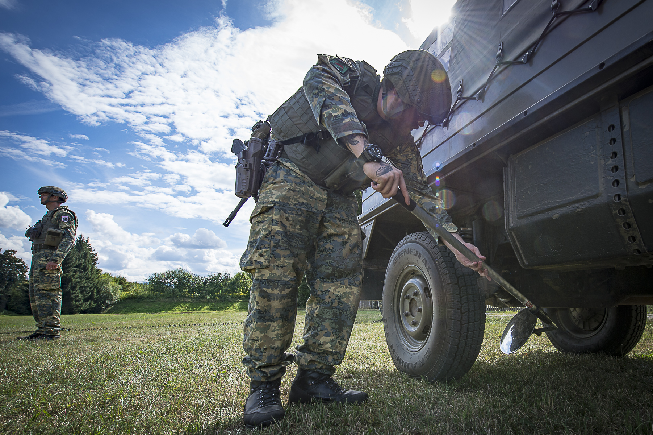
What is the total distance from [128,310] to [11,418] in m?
32.0

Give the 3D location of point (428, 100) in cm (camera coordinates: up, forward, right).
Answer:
(66, 184, 58)

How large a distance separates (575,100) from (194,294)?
1579 inches

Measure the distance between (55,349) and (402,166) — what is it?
3.78 m

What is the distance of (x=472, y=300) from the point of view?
6.12 ft

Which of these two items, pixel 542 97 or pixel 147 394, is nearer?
pixel 542 97

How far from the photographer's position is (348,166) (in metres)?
1.72

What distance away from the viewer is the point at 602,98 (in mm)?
1191

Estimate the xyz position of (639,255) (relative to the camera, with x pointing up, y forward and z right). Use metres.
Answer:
(-0.13, 1.14, 1.10)

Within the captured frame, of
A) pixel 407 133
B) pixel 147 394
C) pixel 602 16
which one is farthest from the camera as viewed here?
pixel 407 133

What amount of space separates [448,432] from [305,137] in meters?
1.45

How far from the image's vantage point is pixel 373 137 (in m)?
1.98

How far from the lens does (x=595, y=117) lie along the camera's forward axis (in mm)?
1234

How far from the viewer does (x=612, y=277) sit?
6.09ft

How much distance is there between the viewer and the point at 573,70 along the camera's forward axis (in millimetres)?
1266

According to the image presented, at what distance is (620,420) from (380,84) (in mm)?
1869

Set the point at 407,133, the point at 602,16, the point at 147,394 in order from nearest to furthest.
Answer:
the point at 602,16, the point at 147,394, the point at 407,133

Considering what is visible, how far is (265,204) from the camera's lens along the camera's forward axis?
168cm

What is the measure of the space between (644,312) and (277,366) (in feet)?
9.93

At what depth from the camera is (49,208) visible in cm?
496

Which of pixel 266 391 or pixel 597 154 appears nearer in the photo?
pixel 597 154

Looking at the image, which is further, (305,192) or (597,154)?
(305,192)

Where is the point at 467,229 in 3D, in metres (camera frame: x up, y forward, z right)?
(-0.08, 2.13, 0.92)
